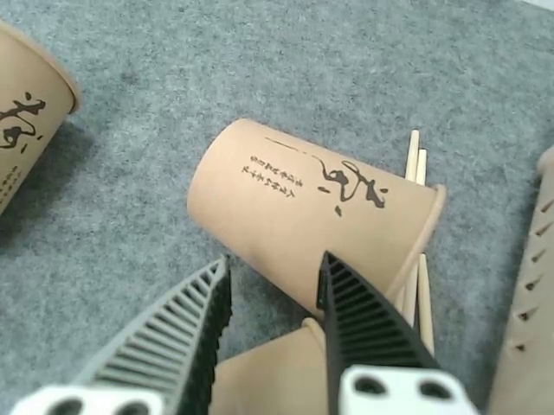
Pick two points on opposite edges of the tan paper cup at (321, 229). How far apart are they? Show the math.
True span ≈ 9.0 cm
Edge pixels: (190, 185), (414, 261)
Apparent span = √((414 − 190)² + (261 − 185)²) = 237 px
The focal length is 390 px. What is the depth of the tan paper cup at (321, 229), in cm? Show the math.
Depth = focal length × true span / apparent span = 390 × 9.0 / 237 = 14.8 cm
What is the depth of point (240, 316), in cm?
18.5
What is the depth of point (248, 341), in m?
0.18
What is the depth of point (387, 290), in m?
0.13
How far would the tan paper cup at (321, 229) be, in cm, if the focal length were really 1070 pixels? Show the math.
Depth = focal length × true span / apparent span = 1070 × 9.0 / 237 = 40.6 cm
